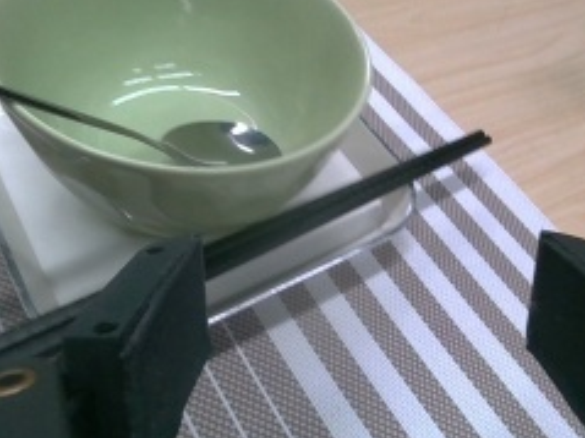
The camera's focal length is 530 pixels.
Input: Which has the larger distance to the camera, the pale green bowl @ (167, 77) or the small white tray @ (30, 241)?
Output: The pale green bowl, I'd say.
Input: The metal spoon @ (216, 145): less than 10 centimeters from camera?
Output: no
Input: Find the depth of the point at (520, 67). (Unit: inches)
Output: I'd estimate 12.9 inches.
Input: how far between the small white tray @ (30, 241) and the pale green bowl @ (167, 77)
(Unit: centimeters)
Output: roughly 8.7 centimeters
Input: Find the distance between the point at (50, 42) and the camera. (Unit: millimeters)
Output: About 191 millimeters.
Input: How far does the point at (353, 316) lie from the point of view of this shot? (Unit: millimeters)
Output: Around 200 millimeters.
